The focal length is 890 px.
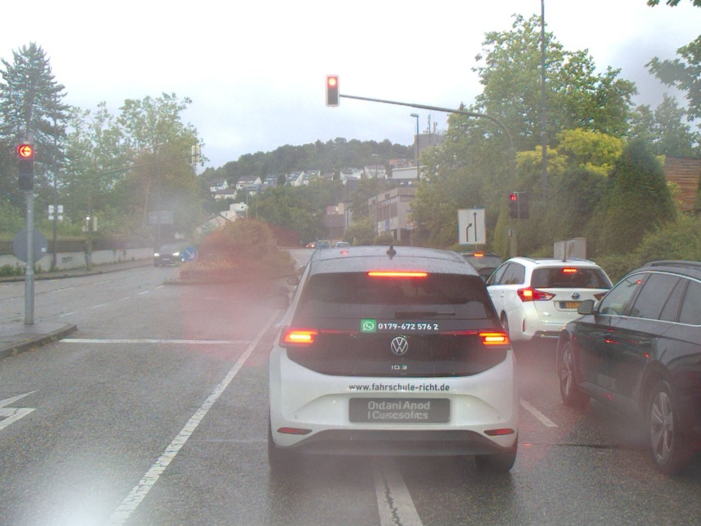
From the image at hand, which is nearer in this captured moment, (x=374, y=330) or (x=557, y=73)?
(x=374, y=330)

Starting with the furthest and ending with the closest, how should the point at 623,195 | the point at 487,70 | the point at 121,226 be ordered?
the point at 121,226 > the point at 487,70 > the point at 623,195

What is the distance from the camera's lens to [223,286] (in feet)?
109

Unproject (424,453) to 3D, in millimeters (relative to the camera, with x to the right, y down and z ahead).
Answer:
(477, 1161, 5694)

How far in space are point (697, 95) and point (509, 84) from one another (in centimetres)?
3999

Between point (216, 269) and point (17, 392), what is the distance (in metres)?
26.6

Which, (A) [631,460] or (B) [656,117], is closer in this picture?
(A) [631,460]

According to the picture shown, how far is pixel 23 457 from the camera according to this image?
6.72m

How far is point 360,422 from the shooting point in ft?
18.8

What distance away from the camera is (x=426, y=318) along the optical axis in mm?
5865

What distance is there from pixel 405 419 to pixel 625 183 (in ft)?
72.7

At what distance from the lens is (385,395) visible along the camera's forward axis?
18.7 feet

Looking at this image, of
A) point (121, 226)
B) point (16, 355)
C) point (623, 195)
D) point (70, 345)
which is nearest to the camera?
point (16, 355)

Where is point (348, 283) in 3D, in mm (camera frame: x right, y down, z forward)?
(-14, 131, 5951)

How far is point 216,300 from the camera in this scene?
26.1m

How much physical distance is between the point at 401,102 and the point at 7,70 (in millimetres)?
60816

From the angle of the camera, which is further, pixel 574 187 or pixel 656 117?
pixel 656 117

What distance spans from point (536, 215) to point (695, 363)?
26877mm

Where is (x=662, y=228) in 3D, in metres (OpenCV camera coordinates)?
(8.97, -0.93, 25.44)

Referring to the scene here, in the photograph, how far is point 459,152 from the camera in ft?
187

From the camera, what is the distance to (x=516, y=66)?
54.4 meters

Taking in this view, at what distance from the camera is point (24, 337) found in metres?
14.2

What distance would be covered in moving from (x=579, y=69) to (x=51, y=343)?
4916 cm
